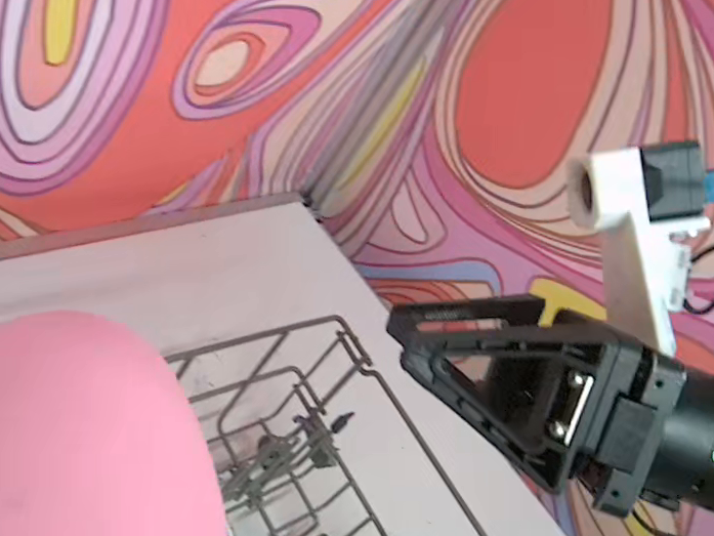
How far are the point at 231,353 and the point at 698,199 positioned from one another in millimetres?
467

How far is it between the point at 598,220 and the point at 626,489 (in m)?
0.11

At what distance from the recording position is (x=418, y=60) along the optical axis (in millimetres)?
880

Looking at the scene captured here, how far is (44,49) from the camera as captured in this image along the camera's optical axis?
0.53 metres

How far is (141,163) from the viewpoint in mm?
709

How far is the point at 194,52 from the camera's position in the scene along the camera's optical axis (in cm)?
65.4

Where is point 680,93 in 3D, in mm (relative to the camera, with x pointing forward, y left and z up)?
(725, -298, 155)

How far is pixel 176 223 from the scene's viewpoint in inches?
31.26

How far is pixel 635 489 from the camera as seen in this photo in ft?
1.00

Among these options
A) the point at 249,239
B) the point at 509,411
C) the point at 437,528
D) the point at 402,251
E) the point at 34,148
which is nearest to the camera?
the point at 509,411

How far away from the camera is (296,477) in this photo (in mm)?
629

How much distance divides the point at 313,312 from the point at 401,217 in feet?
0.67

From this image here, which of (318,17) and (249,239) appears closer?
(318,17)

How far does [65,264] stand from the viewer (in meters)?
0.64

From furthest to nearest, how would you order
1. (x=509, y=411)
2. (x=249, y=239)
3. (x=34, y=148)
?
(x=249, y=239), (x=34, y=148), (x=509, y=411)

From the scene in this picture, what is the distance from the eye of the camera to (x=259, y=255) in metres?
0.82

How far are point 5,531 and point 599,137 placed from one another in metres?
0.78

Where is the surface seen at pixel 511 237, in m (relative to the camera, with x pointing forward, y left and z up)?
(0.850, -0.171, 0.034)

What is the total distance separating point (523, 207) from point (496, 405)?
53.3 cm

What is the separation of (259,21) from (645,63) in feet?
1.25

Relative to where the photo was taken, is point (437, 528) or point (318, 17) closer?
point (437, 528)

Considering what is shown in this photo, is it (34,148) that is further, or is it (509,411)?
(34,148)

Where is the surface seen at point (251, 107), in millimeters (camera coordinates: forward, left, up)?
(776, 125, 172)
